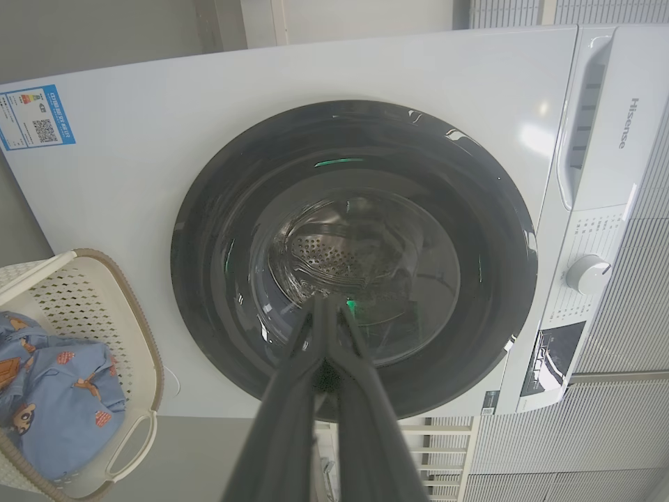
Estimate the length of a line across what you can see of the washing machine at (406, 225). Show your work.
True size ≈ 77.1 cm
Edge pixels: (50, 244), (628, 214)
Size in the image = sqrt((628 - 50)^2 + (244 - 214)^2) = 579 px
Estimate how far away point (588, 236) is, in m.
0.426
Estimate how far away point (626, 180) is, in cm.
39.2
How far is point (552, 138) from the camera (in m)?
0.370
